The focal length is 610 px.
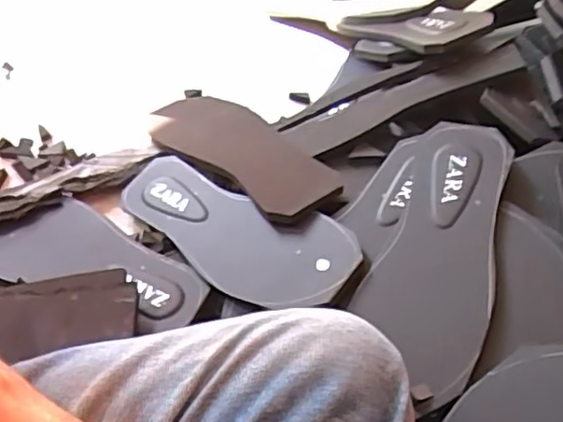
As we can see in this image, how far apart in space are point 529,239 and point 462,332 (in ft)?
0.32

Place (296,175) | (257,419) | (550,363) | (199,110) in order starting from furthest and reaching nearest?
(199,110)
(296,175)
(550,363)
(257,419)

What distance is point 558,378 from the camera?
39.6 centimetres

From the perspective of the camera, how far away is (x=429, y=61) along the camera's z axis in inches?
23.30

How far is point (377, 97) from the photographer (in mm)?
619

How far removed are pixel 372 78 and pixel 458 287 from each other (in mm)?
252

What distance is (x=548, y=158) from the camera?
51.9 cm

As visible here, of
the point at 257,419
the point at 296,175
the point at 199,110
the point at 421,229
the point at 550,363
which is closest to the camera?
the point at 257,419

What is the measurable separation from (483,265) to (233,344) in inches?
8.58

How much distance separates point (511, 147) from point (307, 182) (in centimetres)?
17.0

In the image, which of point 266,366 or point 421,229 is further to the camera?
point 421,229

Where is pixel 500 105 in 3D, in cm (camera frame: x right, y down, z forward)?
(19.4, -9.3, 55.3)

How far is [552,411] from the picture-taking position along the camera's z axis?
0.39 m

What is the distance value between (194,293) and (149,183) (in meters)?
0.14

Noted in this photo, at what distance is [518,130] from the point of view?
537 mm

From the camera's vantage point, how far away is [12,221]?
0.58 meters

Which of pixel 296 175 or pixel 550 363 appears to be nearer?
pixel 550 363

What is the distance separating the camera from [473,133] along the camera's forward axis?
523mm

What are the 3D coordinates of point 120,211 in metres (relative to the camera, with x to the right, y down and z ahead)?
(-0.164, 0.000, 0.618)

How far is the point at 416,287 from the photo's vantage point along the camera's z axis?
480 millimetres

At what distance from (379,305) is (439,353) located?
0.193 ft

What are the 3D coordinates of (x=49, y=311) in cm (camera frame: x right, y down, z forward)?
(-19.0, 8.2, 49.1)

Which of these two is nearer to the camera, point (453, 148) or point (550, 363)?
point (550, 363)
